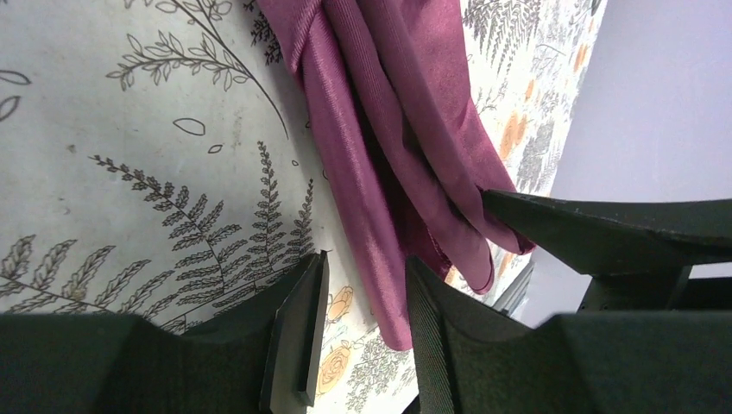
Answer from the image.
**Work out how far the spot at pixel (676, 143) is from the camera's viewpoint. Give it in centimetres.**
About 60.1cm.

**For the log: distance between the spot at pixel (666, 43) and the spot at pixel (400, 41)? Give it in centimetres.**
About 69.0cm.

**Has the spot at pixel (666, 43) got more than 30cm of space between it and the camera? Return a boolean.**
True

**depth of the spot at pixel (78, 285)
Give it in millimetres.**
About 82mm.

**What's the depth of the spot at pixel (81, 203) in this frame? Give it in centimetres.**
About 7.8cm.

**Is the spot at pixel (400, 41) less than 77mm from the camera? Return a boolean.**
False

